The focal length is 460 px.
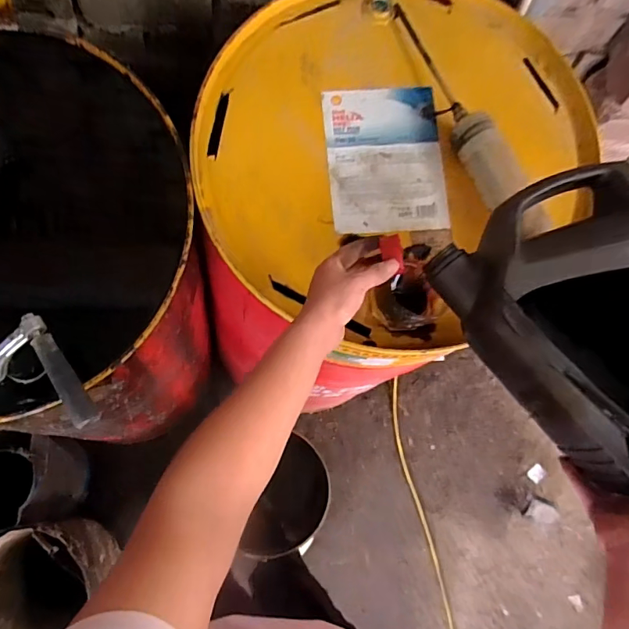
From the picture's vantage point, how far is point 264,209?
66.1 centimetres

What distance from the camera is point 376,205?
681 millimetres

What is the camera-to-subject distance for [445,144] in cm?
71.4

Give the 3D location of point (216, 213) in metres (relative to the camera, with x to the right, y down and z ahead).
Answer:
(-0.141, -0.131, 0.641)

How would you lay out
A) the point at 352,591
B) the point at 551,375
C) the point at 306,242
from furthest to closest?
the point at 352,591, the point at 306,242, the point at 551,375

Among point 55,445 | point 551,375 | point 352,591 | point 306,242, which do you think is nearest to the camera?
point 551,375

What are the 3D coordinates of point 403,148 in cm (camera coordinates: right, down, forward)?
(11.2, -21.8, 71.0)

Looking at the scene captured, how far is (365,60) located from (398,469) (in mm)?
1090

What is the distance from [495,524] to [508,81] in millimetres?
1183

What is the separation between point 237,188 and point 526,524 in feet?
4.31

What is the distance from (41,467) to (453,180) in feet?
3.33

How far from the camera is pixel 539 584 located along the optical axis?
1.36 m

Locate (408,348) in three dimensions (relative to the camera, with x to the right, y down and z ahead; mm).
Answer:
(119, 52, 645)

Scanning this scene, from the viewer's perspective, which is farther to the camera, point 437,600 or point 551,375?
point 437,600

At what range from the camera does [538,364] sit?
1.510ft

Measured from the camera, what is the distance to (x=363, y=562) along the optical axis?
1.31 metres

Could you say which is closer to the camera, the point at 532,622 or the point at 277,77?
the point at 277,77

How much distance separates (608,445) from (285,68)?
2.007ft

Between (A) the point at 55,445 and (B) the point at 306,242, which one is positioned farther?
(A) the point at 55,445

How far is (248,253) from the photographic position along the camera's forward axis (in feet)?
2.08

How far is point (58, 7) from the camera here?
2.738 ft

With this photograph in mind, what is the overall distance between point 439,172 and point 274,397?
1.489 feet

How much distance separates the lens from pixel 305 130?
2.286 feet
